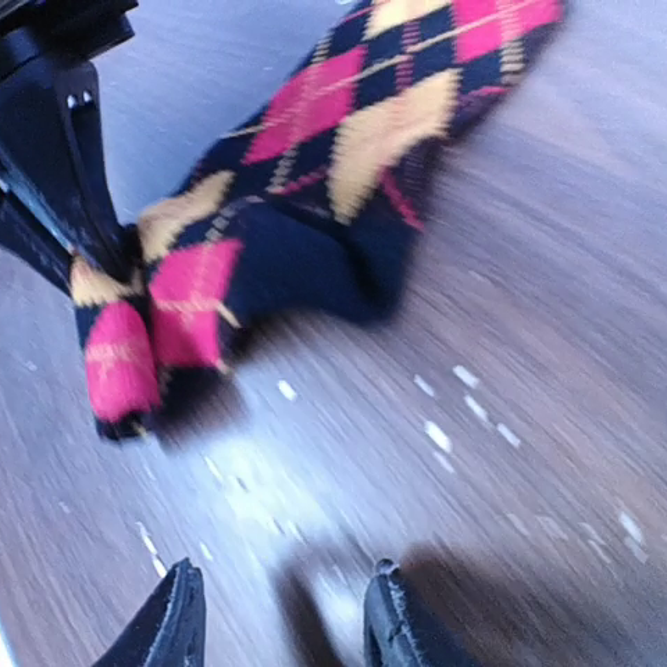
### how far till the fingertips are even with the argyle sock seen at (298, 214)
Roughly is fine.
0.07 m

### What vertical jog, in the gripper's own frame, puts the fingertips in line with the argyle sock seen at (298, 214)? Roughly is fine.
up: 0.06 m

